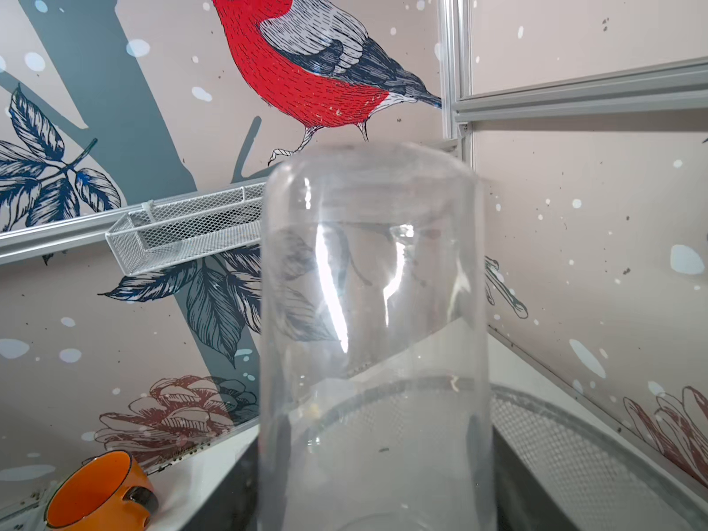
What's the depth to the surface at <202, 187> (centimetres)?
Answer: 46 centimetres
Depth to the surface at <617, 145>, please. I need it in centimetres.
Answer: 34 centimetres
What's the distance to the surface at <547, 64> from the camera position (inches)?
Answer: 15 inches
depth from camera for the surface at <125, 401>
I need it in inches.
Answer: 21 inches
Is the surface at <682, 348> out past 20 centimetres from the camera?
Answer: yes
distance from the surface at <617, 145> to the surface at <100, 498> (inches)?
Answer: 31 inches
